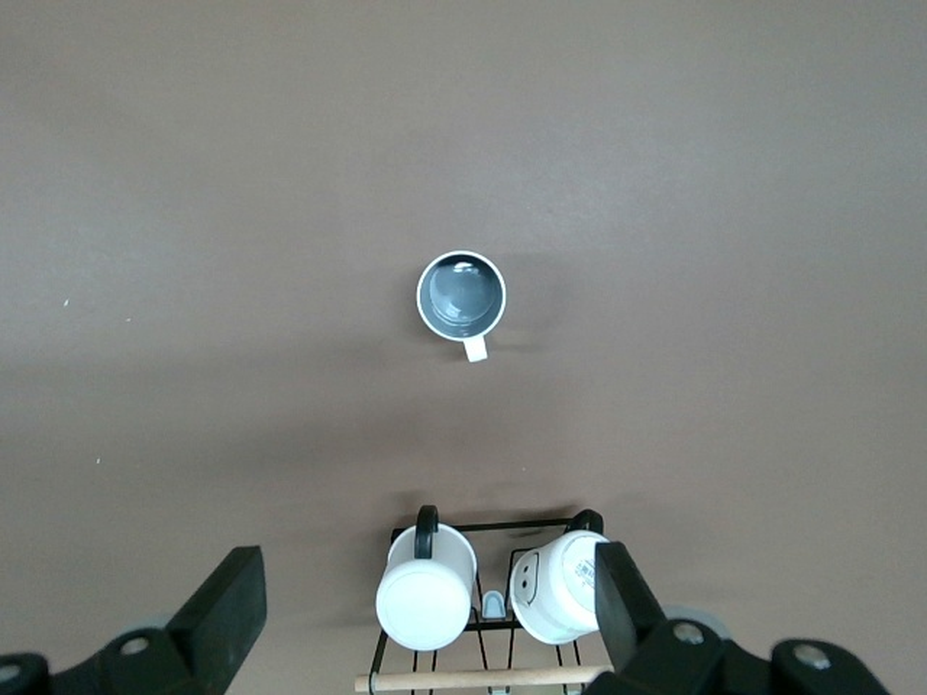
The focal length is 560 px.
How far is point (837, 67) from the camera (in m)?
0.56
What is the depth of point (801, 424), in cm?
62.6
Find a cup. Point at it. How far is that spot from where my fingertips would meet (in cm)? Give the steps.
Where the fingertips would meet: at (430, 553), depth ≈ 16.4 cm
Cup: at (461, 288), depth ≈ 59.7 cm
Ahead = object depth - fingertip depth = 59.7 - 16.4 = 43.3 cm
Right of the fingertips ≈ 0.5 cm
Down from the fingertips ≈ -12.5 cm
Distance = √(ahead² + right² + down²) = √(43.3² + 0.5² + (-12.5)²) = 45.1 cm
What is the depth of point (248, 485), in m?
0.66
